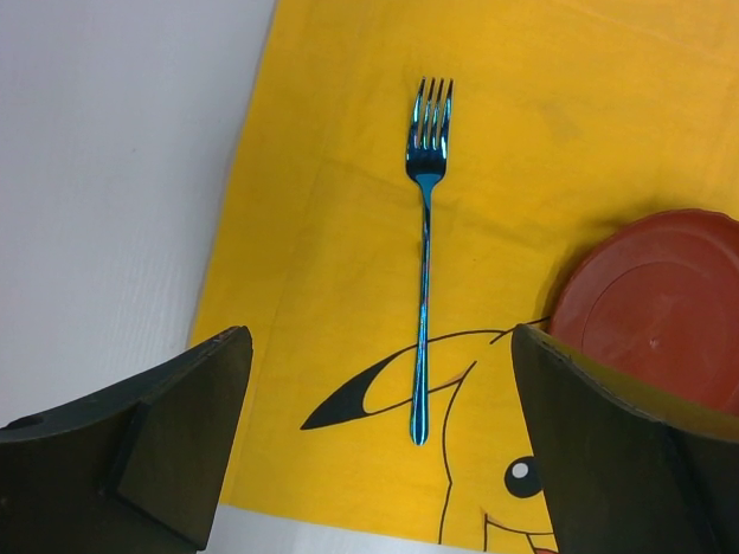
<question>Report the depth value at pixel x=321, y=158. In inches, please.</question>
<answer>10.2 in, roughly.</answer>
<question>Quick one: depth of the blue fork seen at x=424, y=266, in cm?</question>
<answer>The blue fork seen at x=424, y=266 sits about 27.3 cm away.</answer>
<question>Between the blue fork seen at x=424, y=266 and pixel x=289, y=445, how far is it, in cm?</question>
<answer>It's about 13.4 cm.</answer>
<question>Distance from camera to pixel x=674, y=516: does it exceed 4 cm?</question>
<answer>yes</answer>
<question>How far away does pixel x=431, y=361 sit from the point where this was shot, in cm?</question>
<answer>28.2 cm or so.</answer>
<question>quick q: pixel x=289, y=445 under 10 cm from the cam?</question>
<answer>no</answer>
